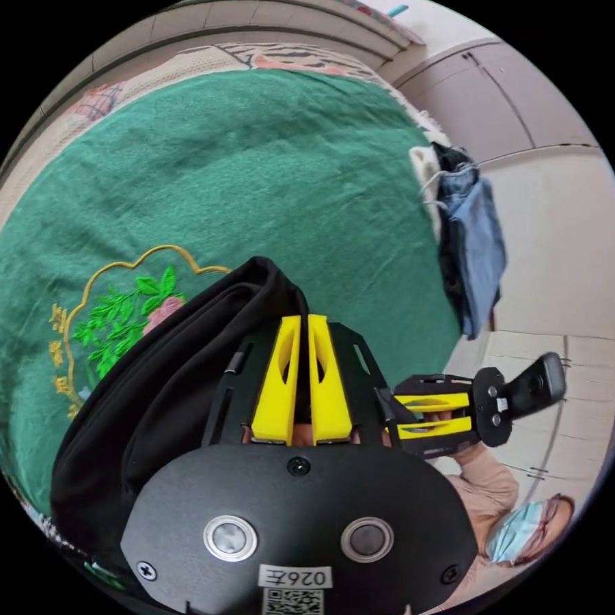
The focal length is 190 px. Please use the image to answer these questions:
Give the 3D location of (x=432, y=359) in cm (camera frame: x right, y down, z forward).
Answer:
(32.3, 12.8, 42.4)

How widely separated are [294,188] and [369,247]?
6.07 inches

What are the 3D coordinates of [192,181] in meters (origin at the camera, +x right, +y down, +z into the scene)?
(-0.147, -0.165, 0.193)

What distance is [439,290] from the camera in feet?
1.420

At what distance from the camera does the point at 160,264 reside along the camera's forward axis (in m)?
0.180

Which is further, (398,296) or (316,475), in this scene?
(398,296)

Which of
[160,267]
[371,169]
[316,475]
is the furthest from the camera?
[371,169]

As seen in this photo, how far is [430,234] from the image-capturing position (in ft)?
1.363

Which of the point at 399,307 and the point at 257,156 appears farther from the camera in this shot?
the point at 399,307

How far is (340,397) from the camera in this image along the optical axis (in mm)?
72

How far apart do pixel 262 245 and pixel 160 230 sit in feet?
0.425

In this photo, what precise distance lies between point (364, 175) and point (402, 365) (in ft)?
1.260

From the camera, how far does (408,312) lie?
0.363 meters

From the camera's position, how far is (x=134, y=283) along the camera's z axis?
167mm

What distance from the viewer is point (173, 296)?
0.604ft

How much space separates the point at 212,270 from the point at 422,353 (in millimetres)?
449

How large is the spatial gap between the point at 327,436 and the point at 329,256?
0.818 ft

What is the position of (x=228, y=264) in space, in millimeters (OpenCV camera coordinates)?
(-93, -51, 215)

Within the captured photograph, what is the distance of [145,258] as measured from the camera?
0.562 feet

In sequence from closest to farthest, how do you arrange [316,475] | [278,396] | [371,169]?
[316,475], [278,396], [371,169]

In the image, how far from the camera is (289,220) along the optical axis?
250mm

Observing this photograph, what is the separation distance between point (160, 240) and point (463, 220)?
0.581m

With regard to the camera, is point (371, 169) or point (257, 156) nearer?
point (257, 156)
